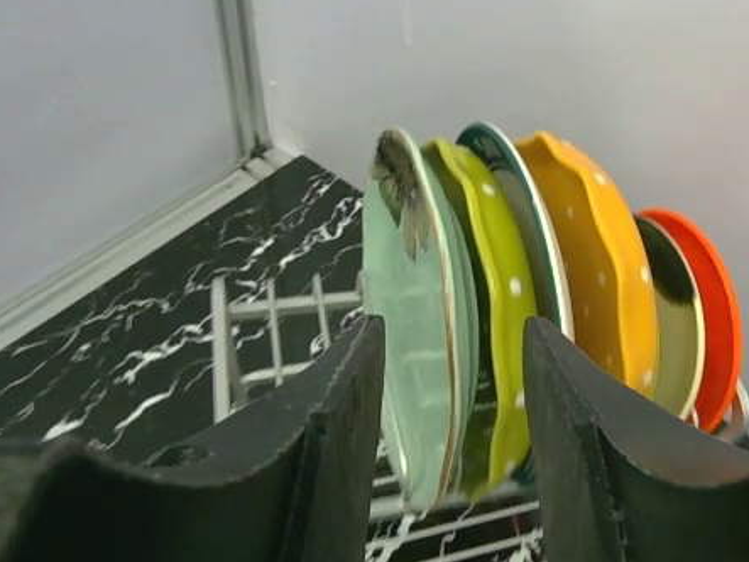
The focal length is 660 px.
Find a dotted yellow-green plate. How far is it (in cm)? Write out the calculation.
Pixel: (496, 247)
Edges: (479, 160), (505, 477)
Size in pixels = √((505 - 479)² + (477 - 160)²) = 318 px
Physical size ≈ 14.9 cm
Depth = focal length · physical size / size in pixels = 660 · 14.9 / 318 = 30.9 cm
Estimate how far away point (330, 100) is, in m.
0.75
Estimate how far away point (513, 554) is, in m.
0.55
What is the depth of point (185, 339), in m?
0.64
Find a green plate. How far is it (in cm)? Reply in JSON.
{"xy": [410, 276], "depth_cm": 37.7}
